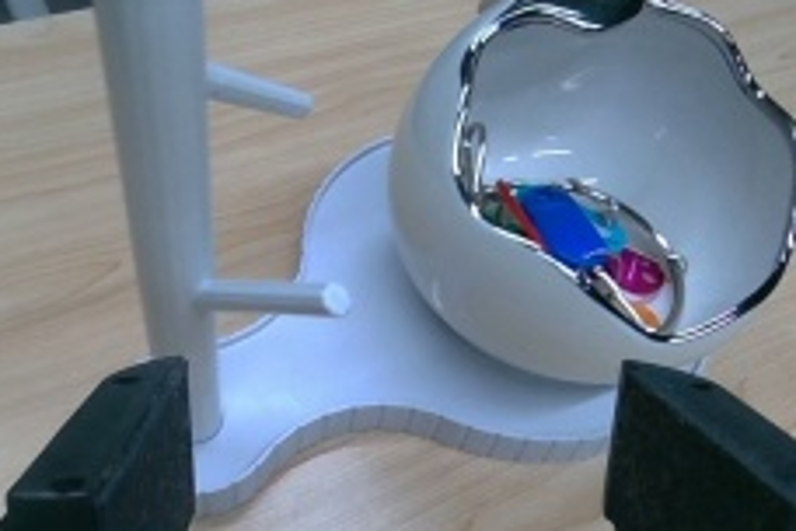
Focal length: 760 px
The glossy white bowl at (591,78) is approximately 12.1 cm in width.
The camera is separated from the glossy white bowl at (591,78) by 28.2 cm.
